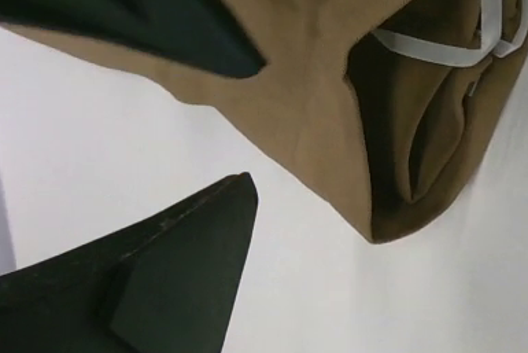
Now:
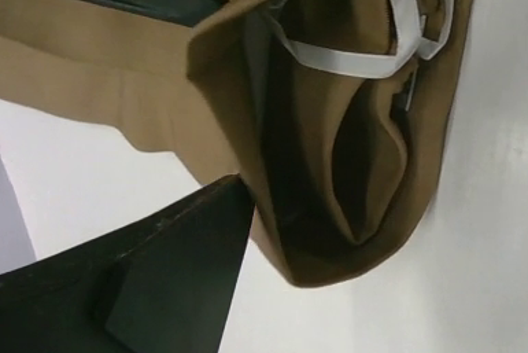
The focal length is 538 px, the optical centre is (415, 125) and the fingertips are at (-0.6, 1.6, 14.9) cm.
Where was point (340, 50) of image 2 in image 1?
[433, 40]
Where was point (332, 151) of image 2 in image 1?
[417, 126]
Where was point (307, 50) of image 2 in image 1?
[403, 40]
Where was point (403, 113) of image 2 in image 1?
[468, 98]
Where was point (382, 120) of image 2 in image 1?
[455, 102]
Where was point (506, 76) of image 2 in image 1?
out of view
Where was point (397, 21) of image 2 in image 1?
[483, 24]
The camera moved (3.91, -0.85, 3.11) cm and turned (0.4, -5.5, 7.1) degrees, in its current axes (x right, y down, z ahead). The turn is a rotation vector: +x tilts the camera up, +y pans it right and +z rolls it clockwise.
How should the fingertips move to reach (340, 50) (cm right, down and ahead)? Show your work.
Match in image 1: (433, 40)
Lens distortion: small
Without the rotation = (433, 40) rotated by (-0.4, 5.5, -7.1) degrees = (474, 38)
Shift in x = 474 - 340 = 134 px
Pixels from centre = 474 - 415 = 59 px
Depth = (focal length * move right - pixels from centre * move ahead) / shift = (538 * 3.91 - 59 * 3.11) / 134 = (2103.58 - 183.49) / 134 = 1920.09 / 134 = 14.3 cm
Right of the camera = (x - centre x) * depth / focal length = (340 - 415) * 14.3 / 538 = -2.0 cm
Down from the camera = (y - centre y) * depth / focal length = (50 - 125) * 14.3 / 538 = -2.0 cm
Offset = (right, down, depth) - fingertips = (-2.0, -2.0, 14.3) - (-0.6, 1.6, 14.9) = (-1.4, -3.6, -0.6) cm
Between the fingers? no
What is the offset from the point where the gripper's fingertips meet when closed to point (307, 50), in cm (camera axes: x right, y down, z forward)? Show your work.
Match in image 1: (403, 40)
Lens distortion: small
Without the rotation = (403, 40) rotated by (-0.4, 5.5, -7.1) degrees = (444, 43)
Shift in x = 444 - 307 = 137 px
Pixels from centre = 444 - 415 = 29 px
Depth = (focal length * move right - pixels from centre * move ahead) / shift = (538 * 3.91 - 29 * 3.11) / 137 = (2103.58 - 90.19) / 137 = 2013.39 / 137 = 14.7 cm
Right of the camera = (x - centre x) * depth / focal length = (307 - 415) * 14.7 / 538 = -3.0 cm
Down from the camera = (y - centre y) * depth / focal length = (50 - 125) * 14.7 / 538 = -2.0 cm
Offset = (right, down, depth) - fingertips = (-3.0, -2.0, 14.7) - (-0.6, 1.6, 14.9) = (-2.4, -3.6, -0.2) cm
Between the fingers? no
